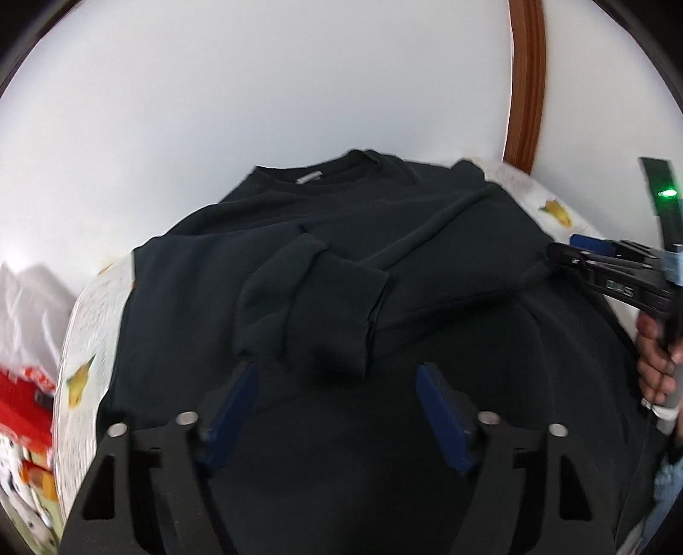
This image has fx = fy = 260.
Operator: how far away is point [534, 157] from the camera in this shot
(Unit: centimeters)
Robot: 42.1 centimeters.
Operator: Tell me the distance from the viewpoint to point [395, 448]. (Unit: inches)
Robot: 5.7 inches.
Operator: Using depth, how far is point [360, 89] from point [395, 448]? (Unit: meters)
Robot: 0.437 meters.
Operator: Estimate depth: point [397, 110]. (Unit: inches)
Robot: 13.7 inches.
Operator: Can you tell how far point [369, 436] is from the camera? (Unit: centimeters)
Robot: 15.2 centimeters.
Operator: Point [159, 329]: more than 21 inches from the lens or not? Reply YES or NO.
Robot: NO.
